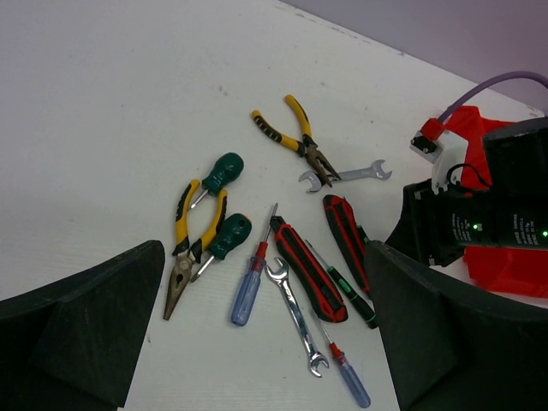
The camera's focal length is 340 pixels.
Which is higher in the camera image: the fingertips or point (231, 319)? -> The fingertips.
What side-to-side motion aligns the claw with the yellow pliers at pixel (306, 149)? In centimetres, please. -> Right: 5.1 centimetres.
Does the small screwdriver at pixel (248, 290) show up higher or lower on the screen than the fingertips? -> Lower.
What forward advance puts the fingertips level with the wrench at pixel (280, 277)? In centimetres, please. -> 11.6 centimetres.
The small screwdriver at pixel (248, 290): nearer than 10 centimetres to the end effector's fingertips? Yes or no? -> No.
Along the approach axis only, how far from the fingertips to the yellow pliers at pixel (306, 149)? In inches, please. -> 11.6 inches.
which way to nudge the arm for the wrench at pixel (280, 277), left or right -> Right.
